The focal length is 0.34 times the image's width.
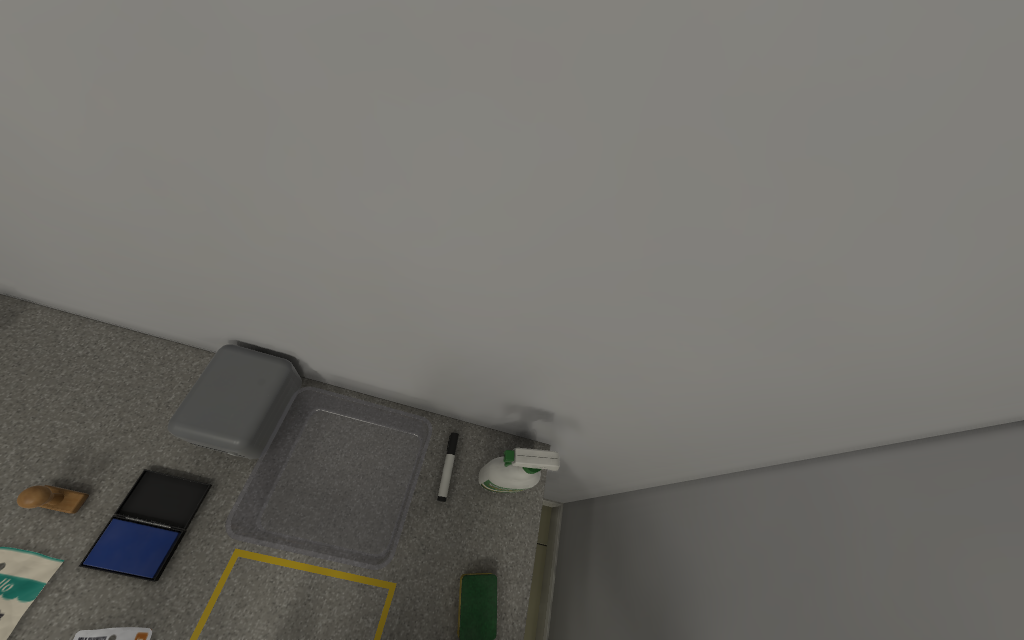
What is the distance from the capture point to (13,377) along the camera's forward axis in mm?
680

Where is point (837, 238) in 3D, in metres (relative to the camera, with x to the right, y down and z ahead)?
(0.237, -0.059, 0.275)

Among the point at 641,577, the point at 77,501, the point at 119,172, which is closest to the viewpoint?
the point at 119,172

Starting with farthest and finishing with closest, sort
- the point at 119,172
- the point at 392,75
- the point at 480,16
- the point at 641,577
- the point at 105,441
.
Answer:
the point at 641,577 → the point at 105,441 → the point at 119,172 → the point at 392,75 → the point at 480,16

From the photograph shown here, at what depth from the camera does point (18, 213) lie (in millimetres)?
472

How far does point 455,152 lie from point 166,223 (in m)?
0.38

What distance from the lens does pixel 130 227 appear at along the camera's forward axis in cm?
44.9

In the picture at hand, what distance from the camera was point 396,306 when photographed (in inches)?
18.99

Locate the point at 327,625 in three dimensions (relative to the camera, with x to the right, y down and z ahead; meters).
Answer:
(-0.307, 0.509, 0.629)

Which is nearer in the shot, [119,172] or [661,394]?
[119,172]

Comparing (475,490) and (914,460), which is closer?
(914,460)

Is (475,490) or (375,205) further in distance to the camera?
(475,490)

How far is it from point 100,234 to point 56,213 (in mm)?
42

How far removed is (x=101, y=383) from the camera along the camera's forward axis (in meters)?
0.71

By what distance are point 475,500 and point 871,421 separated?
65.8cm

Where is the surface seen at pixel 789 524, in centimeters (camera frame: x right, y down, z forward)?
(47.0, 34.7, 64.0)

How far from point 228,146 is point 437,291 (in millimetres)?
223

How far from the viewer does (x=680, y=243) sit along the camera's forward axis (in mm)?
307

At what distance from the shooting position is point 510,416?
2.509ft

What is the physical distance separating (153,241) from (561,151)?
51.8cm

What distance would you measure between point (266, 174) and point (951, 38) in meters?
0.45

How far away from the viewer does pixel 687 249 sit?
311 millimetres

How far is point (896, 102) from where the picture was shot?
0.654ft
